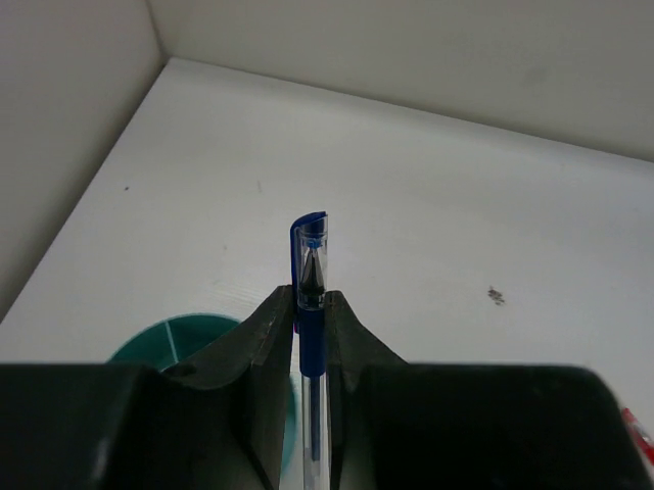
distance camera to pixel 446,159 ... 52.1 cm.
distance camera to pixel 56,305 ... 39.7 cm.
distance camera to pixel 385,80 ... 53.9 cm.
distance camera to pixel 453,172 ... 51.2 cm.
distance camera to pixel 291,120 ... 53.6 cm.
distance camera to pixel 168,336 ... 30.8 cm.
